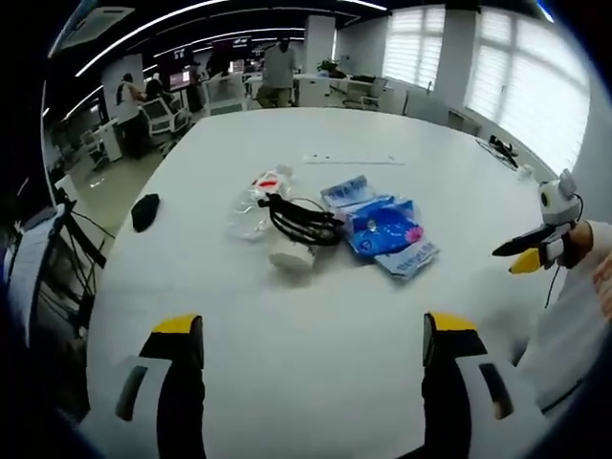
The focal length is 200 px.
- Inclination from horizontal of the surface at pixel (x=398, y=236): 9 deg
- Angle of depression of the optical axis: 48 deg
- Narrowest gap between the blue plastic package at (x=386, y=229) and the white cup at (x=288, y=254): 54 mm
